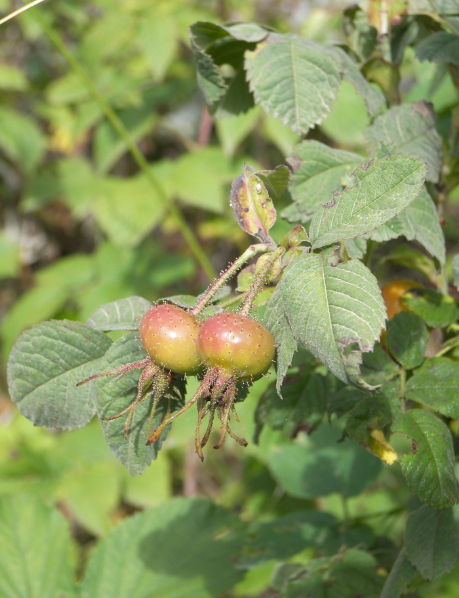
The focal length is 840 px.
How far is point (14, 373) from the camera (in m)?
0.205
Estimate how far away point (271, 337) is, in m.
0.183
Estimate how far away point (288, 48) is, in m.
0.231
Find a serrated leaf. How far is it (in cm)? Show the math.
Pixel: (122, 399)
Edges: (121, 337), (139, 472)
Apparent span = √((139 − 121)² + (472 − 337)²) = 136 px
Actual span ≈ 3.3 cm
Depth = focal length × actual span / apparent span = 840 × 3.3 / 136 = 20.4 cm
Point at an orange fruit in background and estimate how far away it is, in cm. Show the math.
Pixel: (396, 295)
Edges: (387, 315), (406, 280)
Apparent span = √((406 − 387)² + (315 − 280)²) = 40 px
Actual span ≈ 1.1 cm
Depth = focal length × actual span / apparent span = 840 × 1.1 / 40 = 23.1 cm
